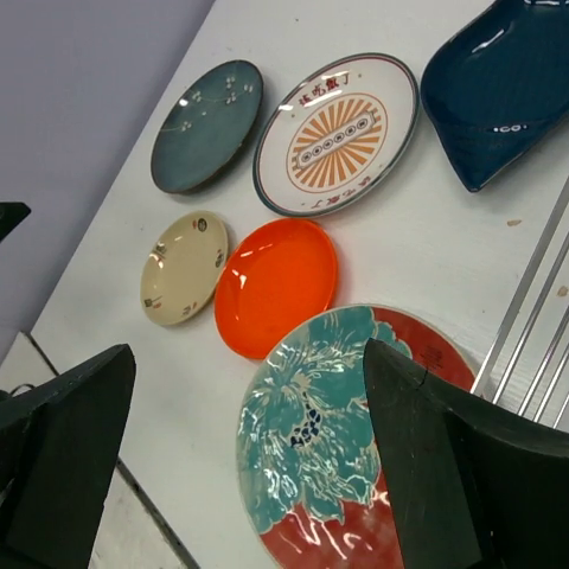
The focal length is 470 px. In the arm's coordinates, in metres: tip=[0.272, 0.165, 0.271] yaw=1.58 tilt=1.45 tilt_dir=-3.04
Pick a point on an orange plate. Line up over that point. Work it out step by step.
Orange plate: at (277, 281)
Going straight down, the gripper lands at: (472, 463)
Error right in the picture ≈ -0.146 m
Error up in the picture ≈ 0.192 m
Picture right, in the arm's axes = (cos(yaw), sin(yaw)) = (cos(1.58), sin(1.58)) = (-0.009, 1.000)
Picture up, in the arm's axes = (-sin(yaw), cos(yaw)) = (-1.000, -0.009)
Move = error right × picture right + error up × picture up = -0.146 × (-0.009, 1.000) + 0.192 × (-1.000, -0.009) = (-0.191, -0.148) m
Target = tip + move = (0.272, 0.165) + (-0.191, -0.148) = (0.081, 0.017) m
Distance to move = √((-0.191)² + (-0.148)²) = 0.242 m
Lined up before moving (within 0.02 m)? 0.242 ≥ 0.02, so no
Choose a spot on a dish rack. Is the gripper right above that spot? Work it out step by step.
Dish rack: at (562, 366)
Going straight down, the gripper lands at: (472, 463)
Error right in the picture ≈ 0.071 m
Error up in the picture ≈ 0.050 m
Picture right, in the arm's axes = (cos(yaw), sin(yaw)) = (cos(1.58), sin(1.58)) = (-0.009, 1.000)
Picture up, in the arm's axes = (-sin(yaw), cos(yaw)) = (-1.000, -0.009)
Move = error right × picture right + error up × picture up = 0.071 × (-0.009, 1.000) + 0.050 × (-1.000, -0.009) = (-0.051, 0.071) m
Target = tip + move = (0.272, 0.165) + (-0.051, 0.071) = (0.221, 0.236) m
Distance to move = √((-0.051)² + 0.071²) = 0.087 m
Lined up (within 0.02 m)? 0.087 ≥ 0.02, so no
